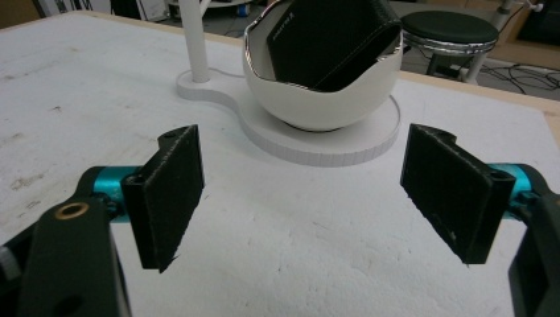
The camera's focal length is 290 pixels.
**Could you check if the black box at (330,40) is closer to the camera than 20 in?**
Yes

**Say which is more distant from the camera: the white bowl at (317,99) or the spot at (443,213). Reply in plain English.**
The white bowl at (317,99) lies farther out.

**Tell me the distance between the black box at (330,40) and the white bowl at (317,99). Reply in plain English.**
roughly 1.8 in

**What depth does the camera see the spot at (476,251) at? Reply in plain English.**
3.1 in or so.

